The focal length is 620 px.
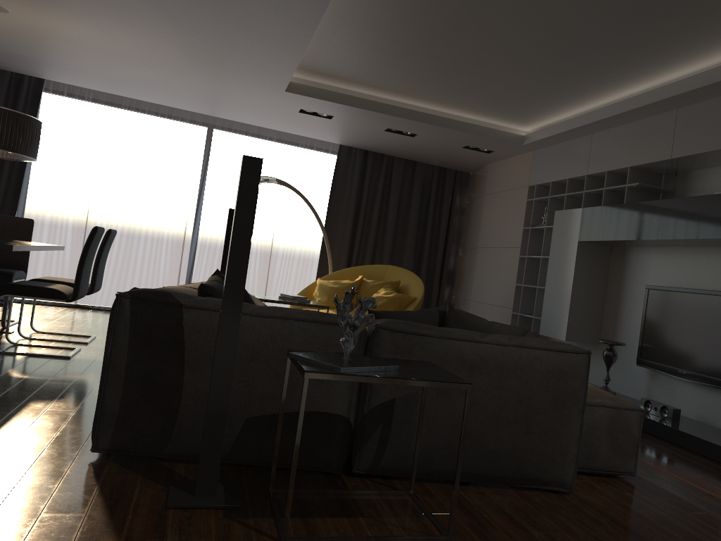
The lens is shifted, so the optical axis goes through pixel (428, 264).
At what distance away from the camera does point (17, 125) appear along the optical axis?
14.9 feet

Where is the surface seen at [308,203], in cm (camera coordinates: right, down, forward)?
(-140, -70, 720)

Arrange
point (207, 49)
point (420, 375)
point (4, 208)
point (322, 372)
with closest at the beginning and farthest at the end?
point (322, 372), point (420, 375), point (207, 49), point (4, 208)

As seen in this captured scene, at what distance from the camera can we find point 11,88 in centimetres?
688

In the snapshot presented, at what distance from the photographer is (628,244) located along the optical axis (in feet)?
18.4

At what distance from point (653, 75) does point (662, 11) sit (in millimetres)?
1092

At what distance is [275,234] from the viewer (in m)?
8.30

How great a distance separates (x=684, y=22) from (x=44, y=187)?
691cm

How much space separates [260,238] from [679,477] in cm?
621

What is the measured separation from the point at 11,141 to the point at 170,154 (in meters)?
3.23

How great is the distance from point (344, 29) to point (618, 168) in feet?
8.58

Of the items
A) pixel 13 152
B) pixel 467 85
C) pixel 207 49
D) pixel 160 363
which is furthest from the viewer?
pixel 467 85

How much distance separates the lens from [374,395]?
2711mm

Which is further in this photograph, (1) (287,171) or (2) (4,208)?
(1) (287,171)

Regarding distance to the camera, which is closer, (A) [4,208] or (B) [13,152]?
(B) [13,152]

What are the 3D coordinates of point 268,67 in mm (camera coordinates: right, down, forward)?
(-1357, -1667, 5262)

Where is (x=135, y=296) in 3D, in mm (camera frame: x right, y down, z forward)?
(-1209, 134, 2555)

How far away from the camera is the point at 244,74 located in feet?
18.2

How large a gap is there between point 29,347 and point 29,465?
2693 millimetres

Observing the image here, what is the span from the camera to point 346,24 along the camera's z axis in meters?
4.57

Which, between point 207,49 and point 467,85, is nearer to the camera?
point 207,49

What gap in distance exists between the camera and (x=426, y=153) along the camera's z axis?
7.95 metres

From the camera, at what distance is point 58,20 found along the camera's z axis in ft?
15.7
